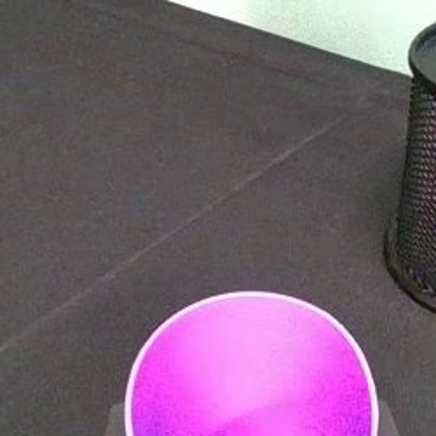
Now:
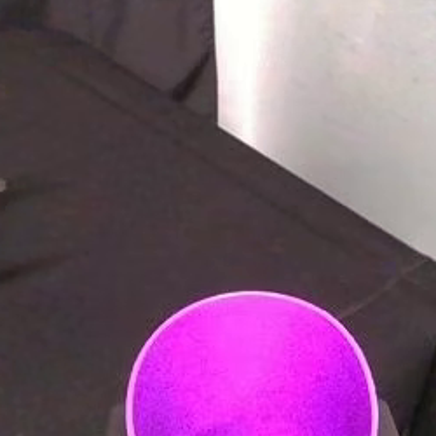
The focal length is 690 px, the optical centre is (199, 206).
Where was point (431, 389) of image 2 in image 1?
[411, 145]
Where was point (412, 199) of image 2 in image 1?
[379, 64]
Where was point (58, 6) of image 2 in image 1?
out of view
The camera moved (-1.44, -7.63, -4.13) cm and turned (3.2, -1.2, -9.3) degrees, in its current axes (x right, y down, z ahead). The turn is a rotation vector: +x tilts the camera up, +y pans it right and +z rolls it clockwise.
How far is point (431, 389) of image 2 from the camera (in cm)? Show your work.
Match in image 1: (411, 145)
Lens distortion: small
With the camera's turn undone = (411, 145) rotated by (-3.2, 1.2, 9.3) degrees = (430, 220)
Disparity in y = 220 - 389 = -169 px
Pixels from centre = 220 - 206 = 14 px
Depth = (focal length * move down - pixels from centre * move ahead) / disparity = (690 * (-7.63) - 14 * (-4.13)) / (-169) = (-5264.7 - (-57.82)) / (-169) = -5206.88 / (-169) = 30.8 cm
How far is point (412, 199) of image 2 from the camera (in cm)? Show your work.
Match in image 1: (379, 64)
Lens distortion: small
With the camera's turn undone = (379, 64) rotated by (-3.2, 1.2, 9.3) degrees = (410, 135)
Disparity in y = 135 - 199 = -64 px
Pixels from centre = 135 - 206 = -71 px
Depth = (focal length * move down - pixels from centre * move ahead) / disparity = (690 * (-7.63) - (-71) * (-4.13)) / (-64) = (-5264.7 - 293.23) / (-64) = -5557.93 / (-64) = 86.8 cm
